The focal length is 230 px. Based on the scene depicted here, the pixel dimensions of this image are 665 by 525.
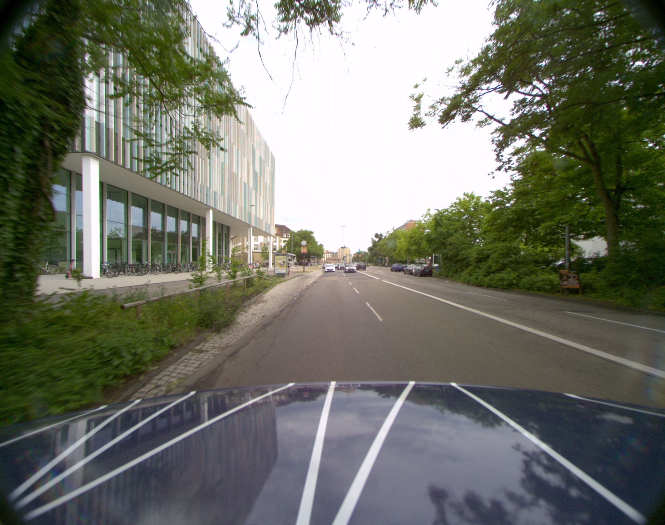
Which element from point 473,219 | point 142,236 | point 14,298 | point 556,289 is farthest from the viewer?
point 473,219

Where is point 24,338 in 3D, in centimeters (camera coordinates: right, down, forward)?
(-343, 81, 259)

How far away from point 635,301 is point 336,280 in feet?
59.8

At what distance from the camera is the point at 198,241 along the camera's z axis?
34182 mm

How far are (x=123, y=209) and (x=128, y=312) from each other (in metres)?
24.7

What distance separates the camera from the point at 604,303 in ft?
30.5

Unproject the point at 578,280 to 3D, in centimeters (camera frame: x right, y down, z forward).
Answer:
(1120, 69, 1067)

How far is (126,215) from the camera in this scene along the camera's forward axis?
2254cm

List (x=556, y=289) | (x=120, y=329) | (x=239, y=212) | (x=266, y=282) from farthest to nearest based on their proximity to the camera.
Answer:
(x=239, y=212) → (x=266, y=282) → (x=556, y=289) → (x=120, y=329)

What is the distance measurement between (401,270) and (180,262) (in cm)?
3413

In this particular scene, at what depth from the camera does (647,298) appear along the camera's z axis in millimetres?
8492

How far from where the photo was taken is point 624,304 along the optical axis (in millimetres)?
8848

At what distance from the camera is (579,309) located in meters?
8.88

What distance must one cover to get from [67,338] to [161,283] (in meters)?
14.6

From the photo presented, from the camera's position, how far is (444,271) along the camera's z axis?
84.7 feet

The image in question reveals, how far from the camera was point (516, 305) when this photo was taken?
9.25m

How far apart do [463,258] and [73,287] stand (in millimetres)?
23900

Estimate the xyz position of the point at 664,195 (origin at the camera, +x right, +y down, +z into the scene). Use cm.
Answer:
(2486, -519, 1756)

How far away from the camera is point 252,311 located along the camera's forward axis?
8.09 meters

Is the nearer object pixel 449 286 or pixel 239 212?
pixel 449 286

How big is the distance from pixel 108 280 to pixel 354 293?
16.4 metres

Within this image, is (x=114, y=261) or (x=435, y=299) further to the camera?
(x=114, y=261)

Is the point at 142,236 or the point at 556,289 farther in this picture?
the point at 142,236
